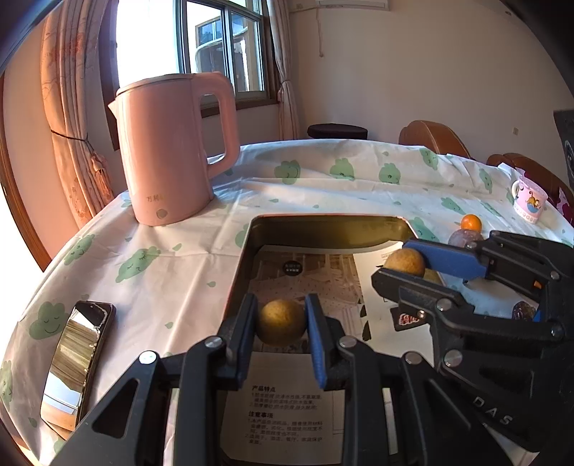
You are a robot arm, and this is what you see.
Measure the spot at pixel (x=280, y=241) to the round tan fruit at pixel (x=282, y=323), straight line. roughly 5.0 inches
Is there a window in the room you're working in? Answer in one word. Yes
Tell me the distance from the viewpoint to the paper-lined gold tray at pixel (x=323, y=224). roughly 8.0 inches
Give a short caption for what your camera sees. Robot gripper over a paper-lined container
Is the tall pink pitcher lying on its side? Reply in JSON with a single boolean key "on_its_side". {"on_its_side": false}
